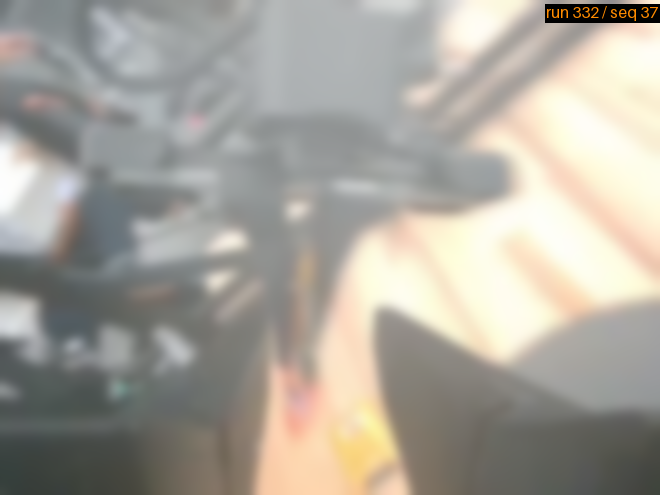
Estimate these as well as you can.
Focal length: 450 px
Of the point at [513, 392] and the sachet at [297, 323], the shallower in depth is the point at [513, 392].
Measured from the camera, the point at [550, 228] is 44.1 centimeters away.
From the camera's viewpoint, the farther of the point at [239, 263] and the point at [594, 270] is the point at [239, 263].
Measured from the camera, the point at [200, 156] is 19.2 centimeters away.
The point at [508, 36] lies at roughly 53.0 centimeters from the camera.
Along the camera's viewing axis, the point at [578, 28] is 49.1 centimeters out.
